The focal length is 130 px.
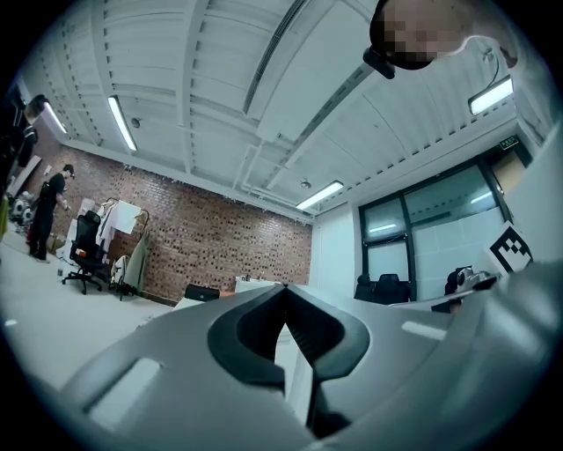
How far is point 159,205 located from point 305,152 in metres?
2.937

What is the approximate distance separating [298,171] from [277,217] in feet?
4.233

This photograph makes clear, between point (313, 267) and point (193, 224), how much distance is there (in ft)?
9.536

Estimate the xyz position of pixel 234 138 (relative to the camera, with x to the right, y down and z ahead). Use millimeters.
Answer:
(-781, -1357, 1865)

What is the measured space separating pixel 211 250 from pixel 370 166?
3.349 metres

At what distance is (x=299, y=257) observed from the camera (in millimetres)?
3301

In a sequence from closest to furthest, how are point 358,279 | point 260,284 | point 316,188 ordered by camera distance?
1. point 358,279
2. point 260,284
3. point 316,188

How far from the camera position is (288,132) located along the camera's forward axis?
139.8 cm

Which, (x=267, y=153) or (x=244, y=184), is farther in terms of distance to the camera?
(x=244, y=184)

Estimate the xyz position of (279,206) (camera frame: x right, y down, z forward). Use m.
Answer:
(-0.090, -0.411, 3.350)

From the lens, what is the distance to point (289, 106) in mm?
1107

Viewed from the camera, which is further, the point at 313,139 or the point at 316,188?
the point at 316,188

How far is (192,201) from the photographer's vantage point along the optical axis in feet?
7.936

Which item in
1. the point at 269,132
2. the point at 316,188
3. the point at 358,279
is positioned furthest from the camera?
the point at 316,188

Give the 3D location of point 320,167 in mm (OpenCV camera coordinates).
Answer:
(690, -1002, 2271)

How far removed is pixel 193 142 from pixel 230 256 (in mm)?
2319

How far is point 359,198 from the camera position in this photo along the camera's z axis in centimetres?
250.6

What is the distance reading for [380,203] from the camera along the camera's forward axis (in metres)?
2.376

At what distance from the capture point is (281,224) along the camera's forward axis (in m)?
3.322

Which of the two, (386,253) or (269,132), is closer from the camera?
(269,132)

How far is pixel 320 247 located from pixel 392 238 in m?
1.635

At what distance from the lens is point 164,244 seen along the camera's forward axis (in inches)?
77.48

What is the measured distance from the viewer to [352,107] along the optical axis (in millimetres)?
1207
